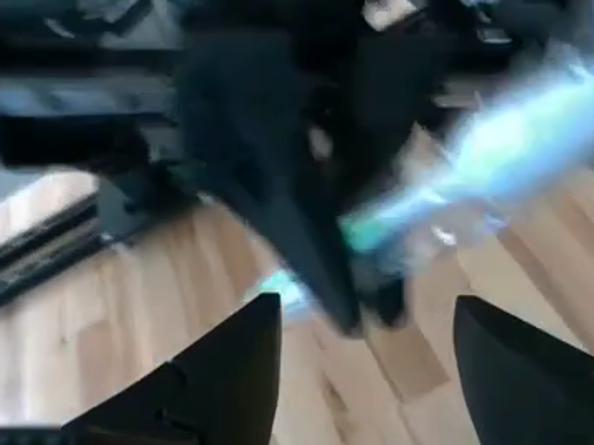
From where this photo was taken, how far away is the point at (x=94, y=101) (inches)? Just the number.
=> 6
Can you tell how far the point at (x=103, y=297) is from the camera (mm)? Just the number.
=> 545
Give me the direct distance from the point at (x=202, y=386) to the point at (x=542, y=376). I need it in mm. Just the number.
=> 44
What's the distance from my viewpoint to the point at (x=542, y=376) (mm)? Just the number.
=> 68
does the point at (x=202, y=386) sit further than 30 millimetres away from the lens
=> Yes
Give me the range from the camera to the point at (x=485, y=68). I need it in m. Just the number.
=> 0.18
